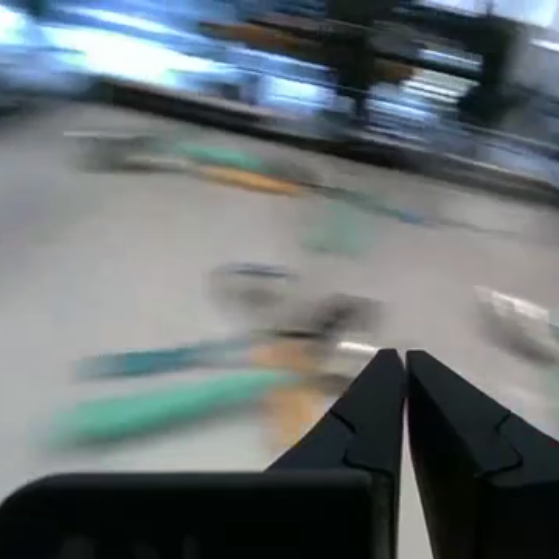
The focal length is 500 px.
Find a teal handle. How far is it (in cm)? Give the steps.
Position in the image: (117, 418)
Opposite edges: (53, 429), (273, 388)
Apparent size = sqrt((273 - 53)**2 + (429 - 388)**2) = 224 px
True size ~ 11.6 cm
Distance from the camera = focal length * true size / apparent size = 500 * 11.6 / 224 = 25.9 cm
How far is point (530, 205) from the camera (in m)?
0.715
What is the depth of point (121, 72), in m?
0.726
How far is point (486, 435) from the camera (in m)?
0.067
